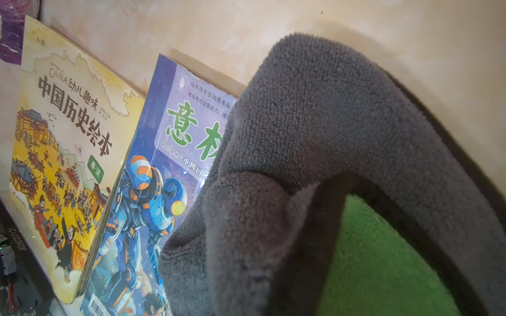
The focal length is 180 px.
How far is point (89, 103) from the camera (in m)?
0.18
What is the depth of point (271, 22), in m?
0.11
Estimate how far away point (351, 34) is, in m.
0.10
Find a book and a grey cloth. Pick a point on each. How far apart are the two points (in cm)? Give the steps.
Book: at (79, 109), depth ~ 18.4 cm
Grey cloth: at (324, 117), depth ~ 7.8 cm
Offset in the image plane ~ 21.4 cm
Depth offset = 18.4 - 7.8 = 10.6 cm
Total distance = sqrt(offset in the image plane**2 + depth offset**2) = sqrt(21.4**2 + 10.6**2) = 23.9 cm
